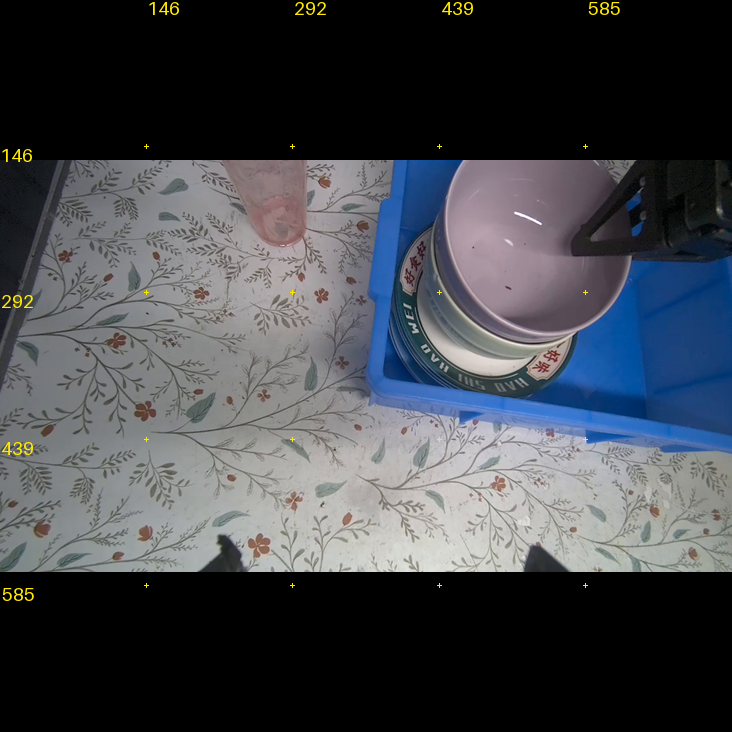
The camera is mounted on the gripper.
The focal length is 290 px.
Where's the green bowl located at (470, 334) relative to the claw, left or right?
Right
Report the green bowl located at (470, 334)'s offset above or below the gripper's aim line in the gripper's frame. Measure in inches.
1.1 inches up
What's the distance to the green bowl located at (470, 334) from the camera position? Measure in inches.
9.1 inches
